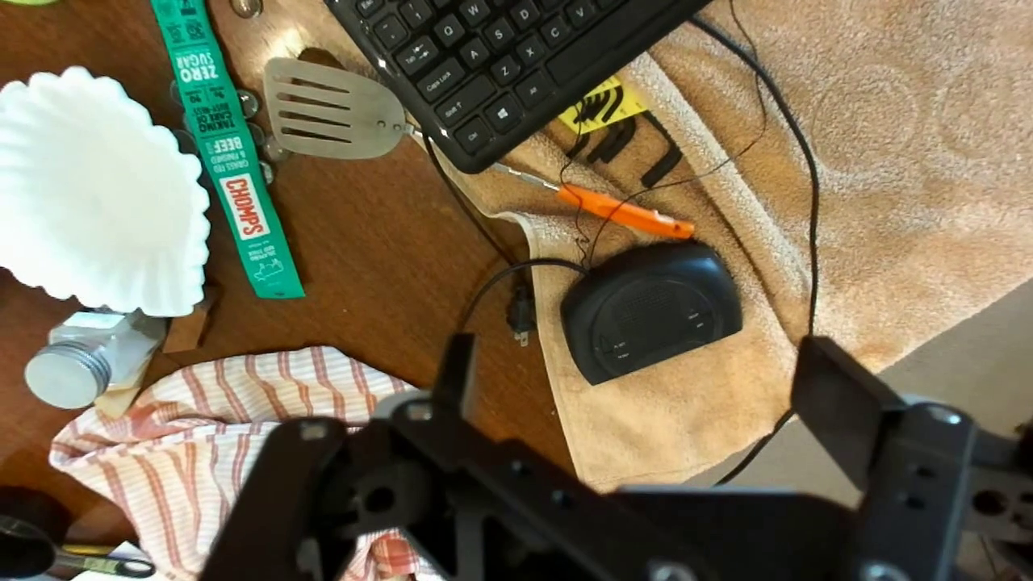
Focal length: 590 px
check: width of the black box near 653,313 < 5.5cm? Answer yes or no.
no

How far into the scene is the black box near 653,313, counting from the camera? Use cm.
44.7cm

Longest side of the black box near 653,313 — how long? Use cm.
13.3cm

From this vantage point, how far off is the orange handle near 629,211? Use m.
0.428m

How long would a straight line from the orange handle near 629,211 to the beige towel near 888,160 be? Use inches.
8.2in

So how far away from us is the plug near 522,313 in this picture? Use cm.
47.2cm

